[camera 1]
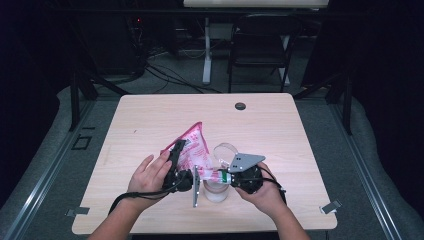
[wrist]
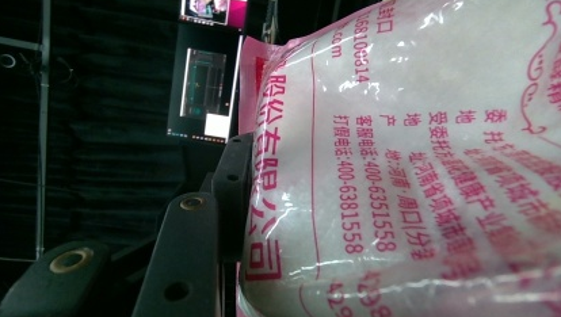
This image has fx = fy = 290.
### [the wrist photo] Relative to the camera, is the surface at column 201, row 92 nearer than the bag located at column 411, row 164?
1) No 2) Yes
1

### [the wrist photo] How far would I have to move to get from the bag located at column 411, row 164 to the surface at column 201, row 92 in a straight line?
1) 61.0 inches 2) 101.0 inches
1

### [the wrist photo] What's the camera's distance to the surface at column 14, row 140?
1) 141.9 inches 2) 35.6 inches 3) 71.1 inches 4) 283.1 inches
3

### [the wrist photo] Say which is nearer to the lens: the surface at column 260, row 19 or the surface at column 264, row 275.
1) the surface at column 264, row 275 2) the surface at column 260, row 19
1

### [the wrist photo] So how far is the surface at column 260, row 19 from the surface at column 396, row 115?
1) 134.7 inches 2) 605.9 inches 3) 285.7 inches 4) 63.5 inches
4

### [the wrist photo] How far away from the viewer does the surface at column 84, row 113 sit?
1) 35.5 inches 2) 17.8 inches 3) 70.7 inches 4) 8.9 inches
3

